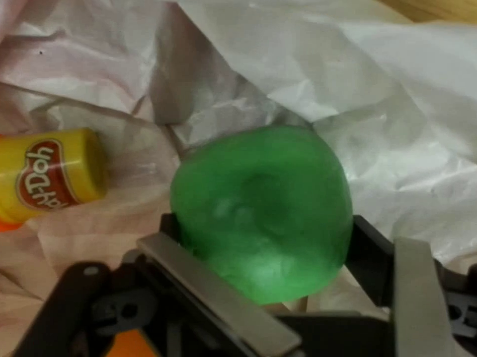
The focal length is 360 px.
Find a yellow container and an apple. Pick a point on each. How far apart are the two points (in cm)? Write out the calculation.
Yellow container: at (33, 177), depth ≈ 17.0 cm
Apple: at (259, 198), depth ≈ 13.2 cm
Gap in the image plane ≈ 9.9 cm
Depth gap = 17.0 - 13.2 = 3.8 cm
Total distance = √(gap in the image plane² + depth gap²) = √(9.9² + 3.8²) = 10.6 cm
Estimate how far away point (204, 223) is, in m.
0.136
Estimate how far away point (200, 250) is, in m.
0.138
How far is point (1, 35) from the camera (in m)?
0.154
